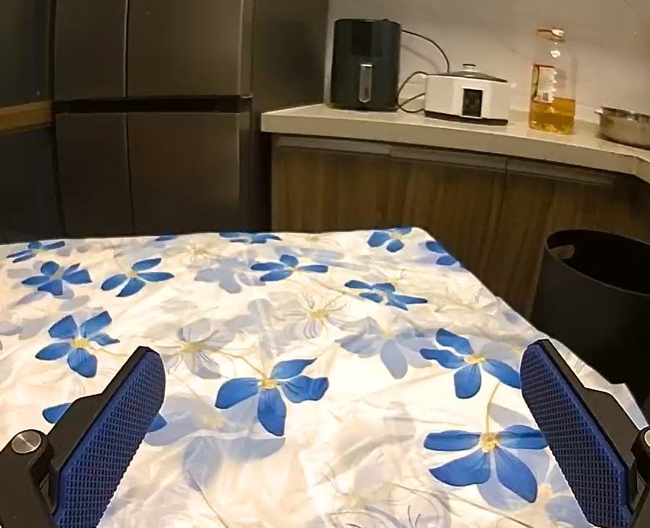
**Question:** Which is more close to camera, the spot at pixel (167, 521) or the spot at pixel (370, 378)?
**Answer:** the spot at pixel (167, 521)

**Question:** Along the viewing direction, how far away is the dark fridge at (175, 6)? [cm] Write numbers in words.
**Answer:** ninety-three centimetres

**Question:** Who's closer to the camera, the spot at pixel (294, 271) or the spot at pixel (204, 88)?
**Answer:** the spot at pixel (294, 271)

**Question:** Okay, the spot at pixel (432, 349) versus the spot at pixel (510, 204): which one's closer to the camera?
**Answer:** the spot at pixel (432, 349)

